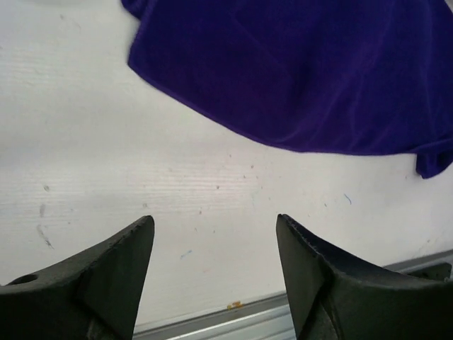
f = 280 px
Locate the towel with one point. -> (297,71)
